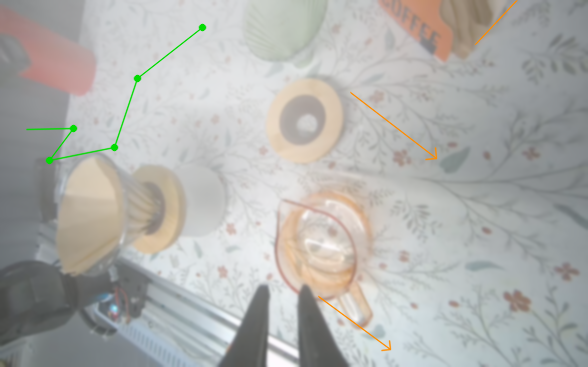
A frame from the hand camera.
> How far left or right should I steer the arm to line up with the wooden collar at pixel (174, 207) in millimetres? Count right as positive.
-121
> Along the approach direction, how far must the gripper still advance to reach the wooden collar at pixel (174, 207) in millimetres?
134
